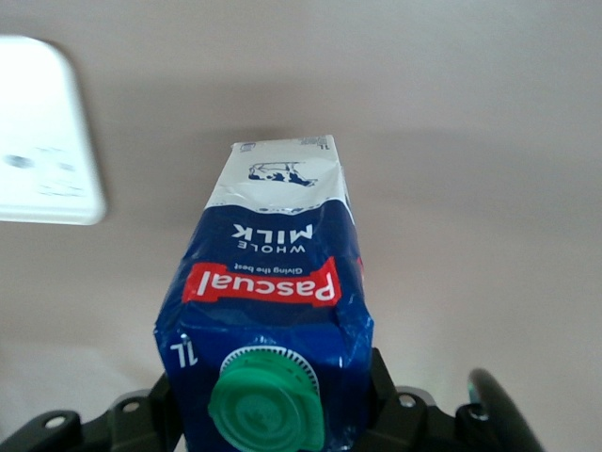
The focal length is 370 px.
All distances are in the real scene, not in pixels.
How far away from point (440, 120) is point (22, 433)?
402mm

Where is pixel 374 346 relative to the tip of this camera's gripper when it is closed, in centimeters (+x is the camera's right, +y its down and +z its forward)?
(11.8, 11.8, 38.2)

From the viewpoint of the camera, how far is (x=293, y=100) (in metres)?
0.392

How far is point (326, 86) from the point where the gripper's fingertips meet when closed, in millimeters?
304

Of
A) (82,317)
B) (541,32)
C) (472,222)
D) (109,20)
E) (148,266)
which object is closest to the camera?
(541,32)

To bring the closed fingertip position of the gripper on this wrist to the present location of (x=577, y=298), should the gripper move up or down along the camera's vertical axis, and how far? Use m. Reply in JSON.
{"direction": "down", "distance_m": 0.034}

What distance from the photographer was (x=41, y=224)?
0.500 m

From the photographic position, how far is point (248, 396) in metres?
0.097

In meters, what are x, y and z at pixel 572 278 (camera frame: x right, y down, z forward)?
(0.343, 0.065, 0.459)

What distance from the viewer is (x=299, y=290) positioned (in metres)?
0.106

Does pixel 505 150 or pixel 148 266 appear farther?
pixel 148 266

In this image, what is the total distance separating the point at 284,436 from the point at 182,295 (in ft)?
0.161

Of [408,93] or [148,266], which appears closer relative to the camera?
[408,93]

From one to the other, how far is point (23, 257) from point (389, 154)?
21.25 inches

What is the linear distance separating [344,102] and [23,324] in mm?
624

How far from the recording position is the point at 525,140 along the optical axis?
1.270 ft

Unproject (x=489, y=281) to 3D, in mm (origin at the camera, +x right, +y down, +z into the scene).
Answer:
(244, 70, 473)

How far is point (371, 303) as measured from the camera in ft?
1.668

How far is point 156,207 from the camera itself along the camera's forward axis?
1.541 feet

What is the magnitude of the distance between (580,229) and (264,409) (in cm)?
47.6

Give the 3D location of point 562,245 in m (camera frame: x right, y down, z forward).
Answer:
(0.315, 0.022, 0.439)

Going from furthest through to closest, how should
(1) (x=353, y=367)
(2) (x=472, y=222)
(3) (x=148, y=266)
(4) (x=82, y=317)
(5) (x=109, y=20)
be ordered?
(4) (x=82, y=317), (3) (x=148, y=266), (2) (x=472, y=222), (5) (x=109, y=20), (1) (x=353, y=367)

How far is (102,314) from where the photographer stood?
57.0 cm

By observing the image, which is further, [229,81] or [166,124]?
[166,124]

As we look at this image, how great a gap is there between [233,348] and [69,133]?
0.443m

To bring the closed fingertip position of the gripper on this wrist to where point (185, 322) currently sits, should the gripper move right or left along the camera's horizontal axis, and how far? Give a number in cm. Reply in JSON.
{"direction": "left", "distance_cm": 2.0}

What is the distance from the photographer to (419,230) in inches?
17.67
